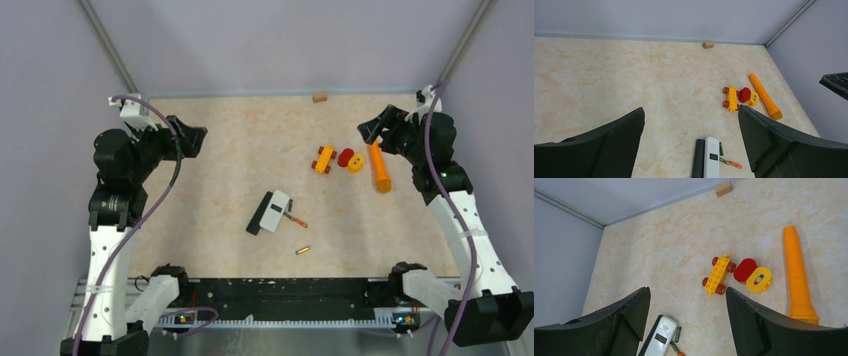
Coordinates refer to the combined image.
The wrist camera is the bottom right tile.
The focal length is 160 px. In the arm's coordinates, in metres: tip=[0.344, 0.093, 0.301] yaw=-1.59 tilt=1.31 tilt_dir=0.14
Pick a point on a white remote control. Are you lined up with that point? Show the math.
White remote control: at (667, 326)
Going straight down, the gripper lands at: (750, 317)
Error right in the picture ≈ -0.229 m
Error up in the picture ≈ -0.015 m
Picture right, in the arm's axes = (cos(yaw), sin(yaw)) = (cos(-1.59), sin(-1.59)) = (-0.019, -1.000)
Picture up, in the arm's axes = (-sin(yaw), cos(yaw)) = (1.000, -0.019)
Move = error right × picture right + error up × picture up = -0.229 × (-0.019, -1.000) + (-0.015) × (1.000, -0.019) = (-0.011, 0.229) m
Goal = tip + move = (0.344, 0.093) + (-0.011, 0.229) = (0.333, 0.322) m
Distance to move = √((-0.011)² + 0.229²) = 0.229 m
Lined up (within 0.02 m)? 0.229 ≥ 0.02, so no
